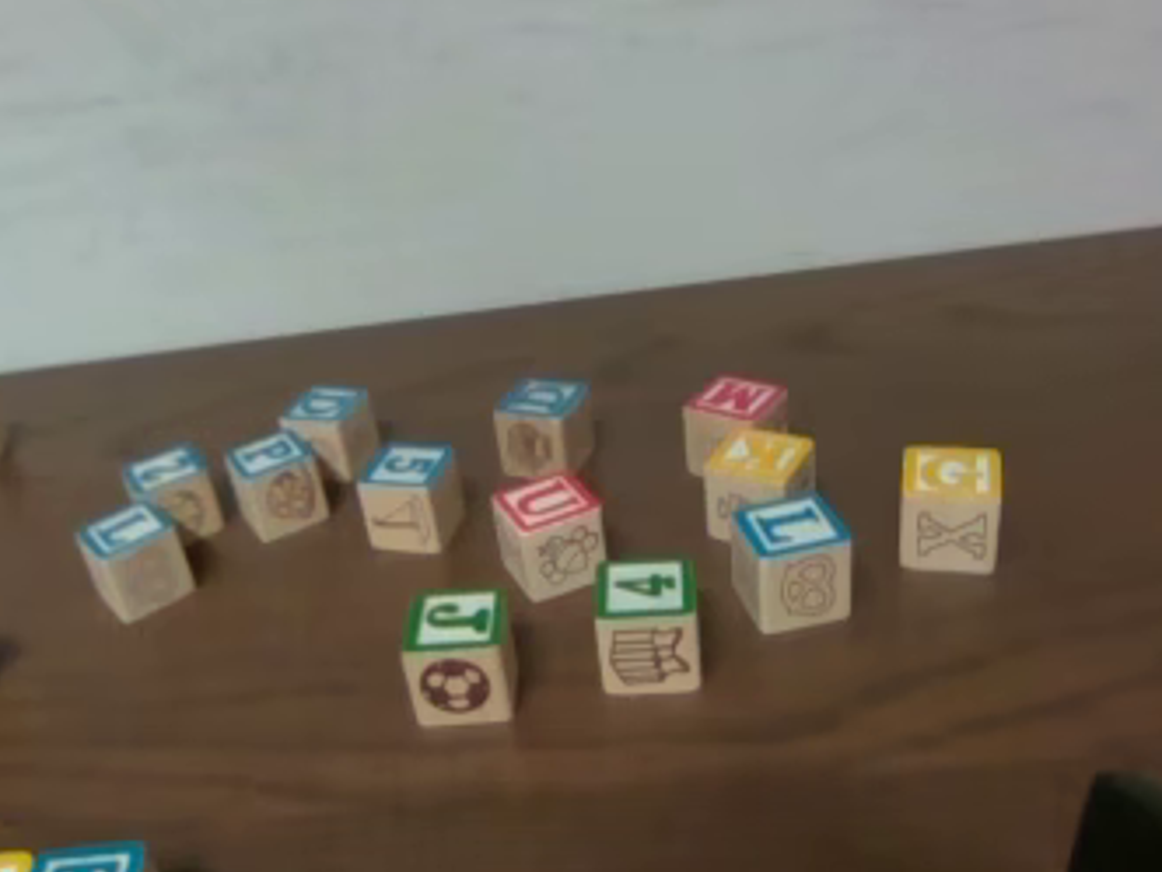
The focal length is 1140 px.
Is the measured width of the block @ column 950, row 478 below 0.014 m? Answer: No.
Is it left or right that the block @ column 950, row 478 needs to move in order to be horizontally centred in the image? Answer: left
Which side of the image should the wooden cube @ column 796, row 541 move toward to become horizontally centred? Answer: left
